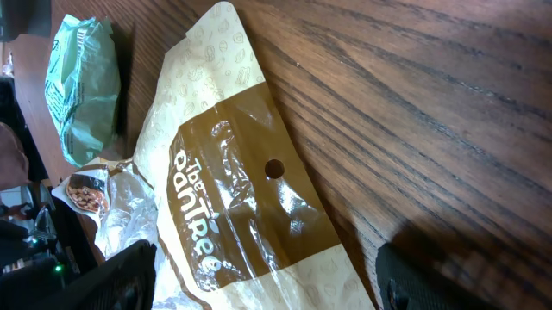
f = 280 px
Side offset from my fingertips to the brown snack bag seen at (247, 235)?
Answer: left: 0.010 metres
The brown snack bag seen at (247, 235): still ahead of the fingertips after they advance 0.03 metres in the direction they face? Write 1 for yes and 0 for no.
Answer: 0
0.07 metres forward along the gripper axis — would that still leave it short of the pale green packet? Write 1 for yes and 0 for no.
Answer: 1
In the image from the wrist camera, what shift lines the gripper up on the pale green packet?
Answer: left: 0.133 metres / up: 0.038 metres
